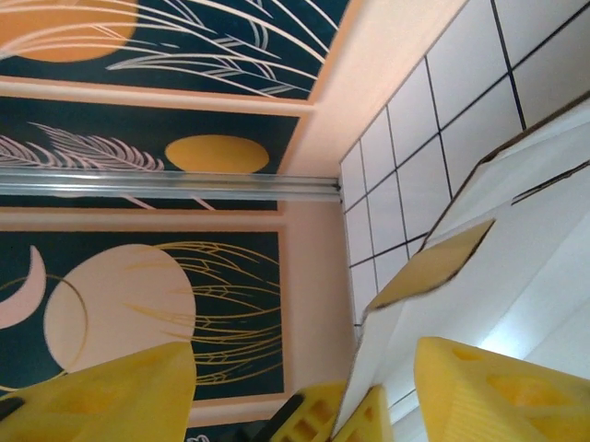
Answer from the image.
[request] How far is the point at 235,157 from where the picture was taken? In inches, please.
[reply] 25.7 inches
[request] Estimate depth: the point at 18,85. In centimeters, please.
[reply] 43.0 centimeters
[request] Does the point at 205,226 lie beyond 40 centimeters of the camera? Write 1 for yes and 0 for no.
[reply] 1
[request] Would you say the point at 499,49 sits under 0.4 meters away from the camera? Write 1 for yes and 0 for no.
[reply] 1
